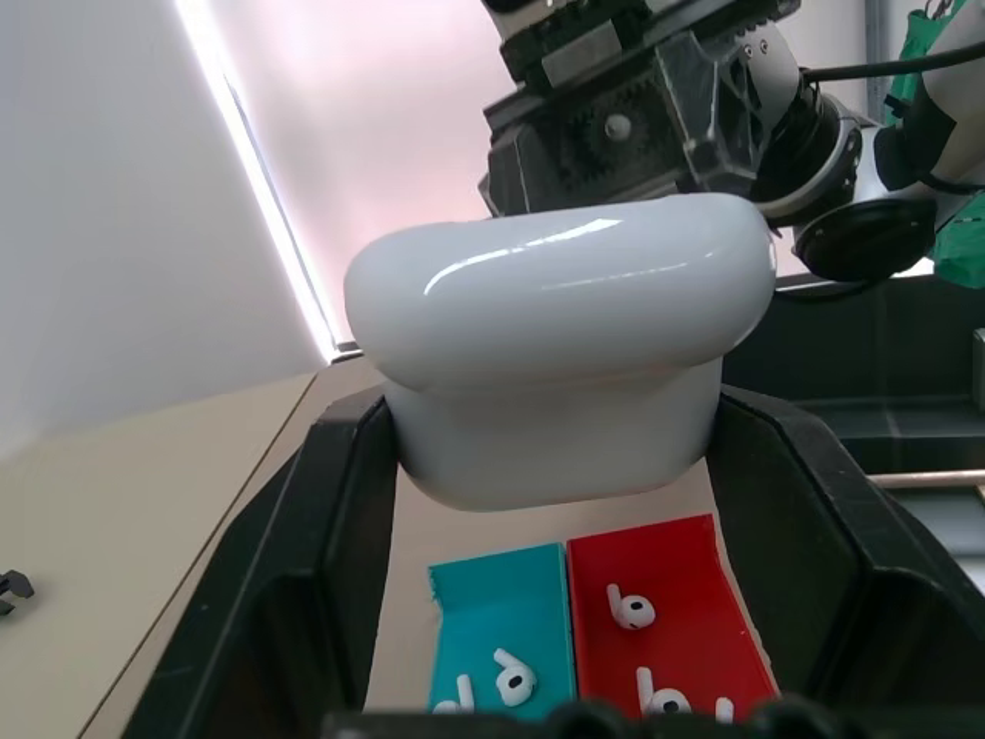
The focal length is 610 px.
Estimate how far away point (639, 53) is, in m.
0.136
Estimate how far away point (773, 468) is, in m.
0.076
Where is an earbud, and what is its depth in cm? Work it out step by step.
Position in the image: (517, 681)
Edge pixels: (513, 656), (518, 703)
Size in the image = sqrt((518 - 513)^2 + (703 - 656)^2) = 47 px
True size: about 1.9 cm
Distance = focal length * true size / size in the image = 610 * 1.9 / 47 = 24.7 cm
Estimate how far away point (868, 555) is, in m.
0.059
